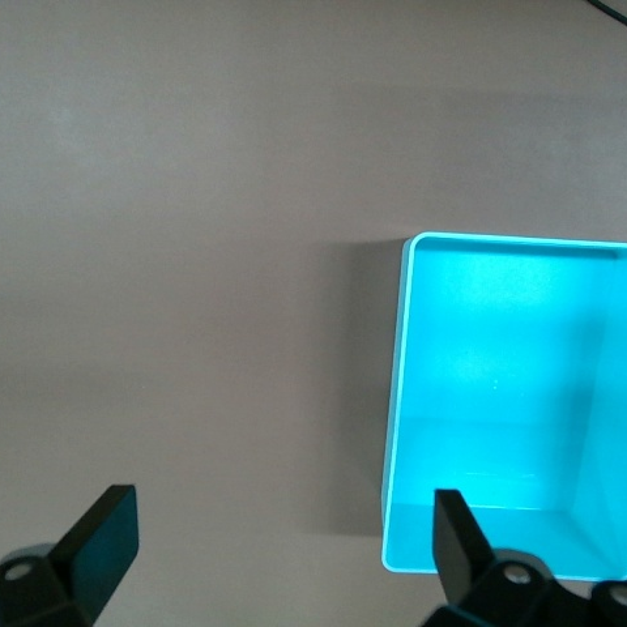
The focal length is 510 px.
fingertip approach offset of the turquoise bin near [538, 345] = 34 centimetres.
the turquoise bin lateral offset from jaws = Right: 23 centimetres.
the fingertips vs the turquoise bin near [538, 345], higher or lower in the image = Lower.
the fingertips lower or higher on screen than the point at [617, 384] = Lower.
